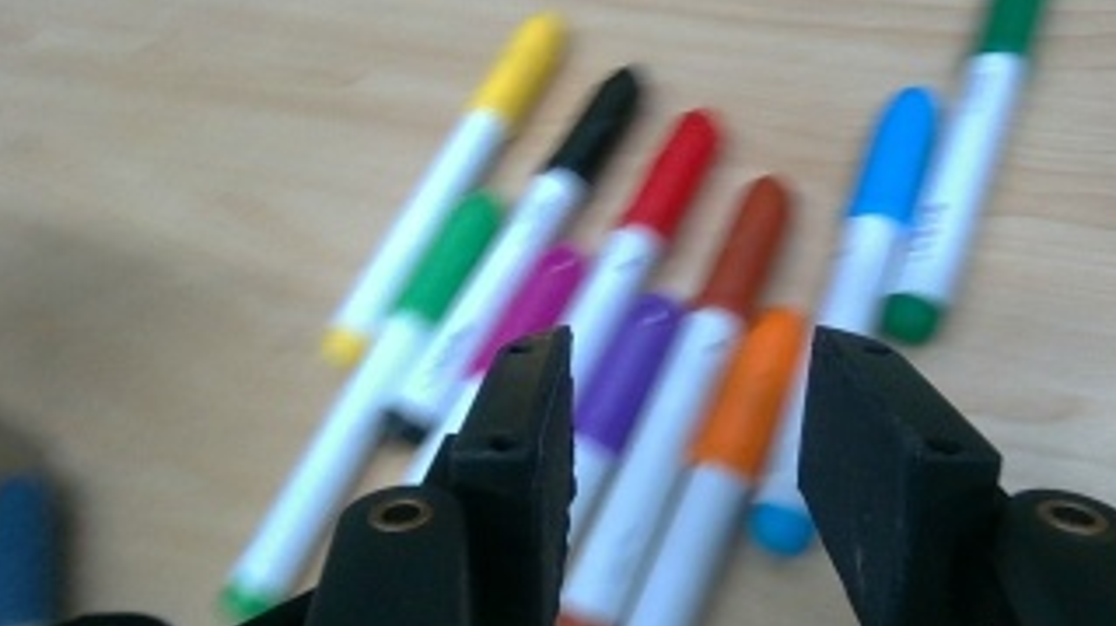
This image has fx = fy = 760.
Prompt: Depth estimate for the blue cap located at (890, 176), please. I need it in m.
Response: 0.200 m.

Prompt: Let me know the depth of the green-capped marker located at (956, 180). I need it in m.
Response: 0.198 m.

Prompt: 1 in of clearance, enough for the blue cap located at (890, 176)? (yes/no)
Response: Yes.

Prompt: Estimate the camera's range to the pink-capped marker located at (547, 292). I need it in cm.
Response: 20.8 cm.

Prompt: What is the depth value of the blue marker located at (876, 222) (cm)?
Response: 19.6 cm.

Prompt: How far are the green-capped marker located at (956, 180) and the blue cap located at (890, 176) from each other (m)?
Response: 0.017 m.

